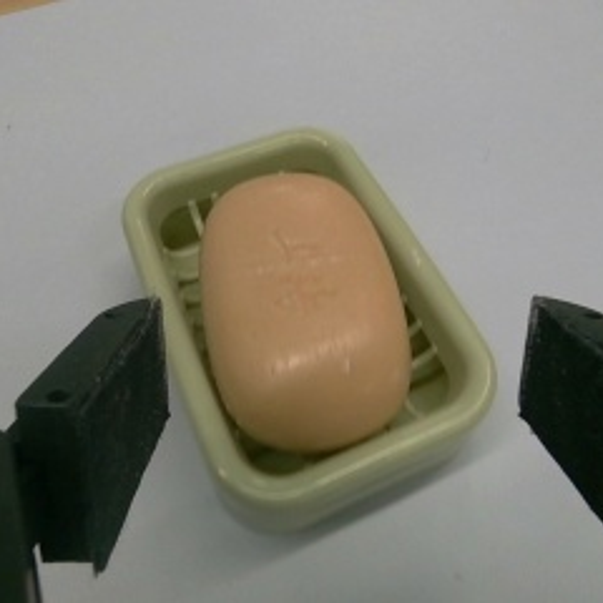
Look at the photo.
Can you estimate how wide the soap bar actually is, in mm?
~54 millimetres
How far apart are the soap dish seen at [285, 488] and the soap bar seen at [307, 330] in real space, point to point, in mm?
~40 millimetres
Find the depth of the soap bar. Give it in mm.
~143 millimetres
